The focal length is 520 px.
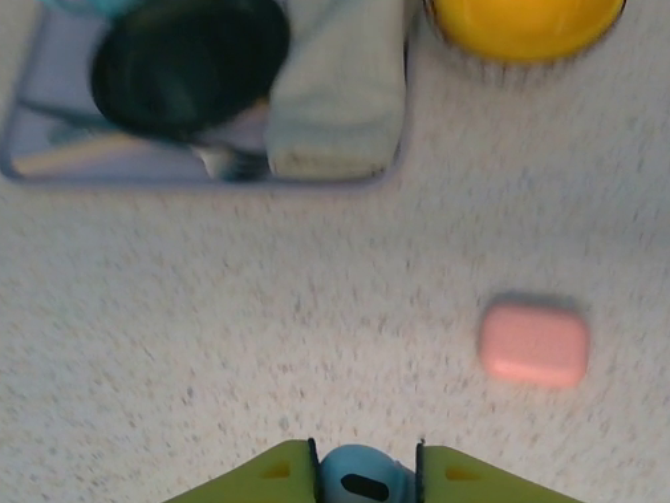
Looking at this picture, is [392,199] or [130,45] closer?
[392,199]

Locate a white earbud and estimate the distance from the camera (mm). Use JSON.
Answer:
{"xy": [365, 494], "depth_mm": 76}

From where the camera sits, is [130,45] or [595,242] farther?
[130,45]

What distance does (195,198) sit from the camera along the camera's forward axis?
0.373 metres

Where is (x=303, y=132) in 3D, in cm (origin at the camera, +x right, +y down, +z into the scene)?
(-2.0, -7.5, 33.5)

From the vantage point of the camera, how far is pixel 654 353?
28.3cm

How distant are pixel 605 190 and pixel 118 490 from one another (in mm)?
354

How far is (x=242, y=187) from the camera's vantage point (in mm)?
362

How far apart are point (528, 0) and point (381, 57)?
0.099 m

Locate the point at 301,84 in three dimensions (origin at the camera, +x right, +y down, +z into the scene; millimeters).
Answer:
(-22, -111, 355)

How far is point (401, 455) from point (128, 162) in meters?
0.279

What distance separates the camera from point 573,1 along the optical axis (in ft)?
1.052

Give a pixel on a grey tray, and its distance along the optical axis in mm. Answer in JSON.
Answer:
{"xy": [31, 158], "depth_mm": 403}

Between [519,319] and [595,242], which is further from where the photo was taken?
[595,242]

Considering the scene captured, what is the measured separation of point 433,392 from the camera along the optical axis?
29.8 cm

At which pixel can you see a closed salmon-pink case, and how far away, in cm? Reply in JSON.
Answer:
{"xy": [534, 344], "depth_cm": 27.7}

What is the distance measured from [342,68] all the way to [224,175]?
0.351 ft

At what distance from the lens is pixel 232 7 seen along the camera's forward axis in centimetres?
40.1

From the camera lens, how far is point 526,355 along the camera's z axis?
277mm

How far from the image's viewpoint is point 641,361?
0.928 ft
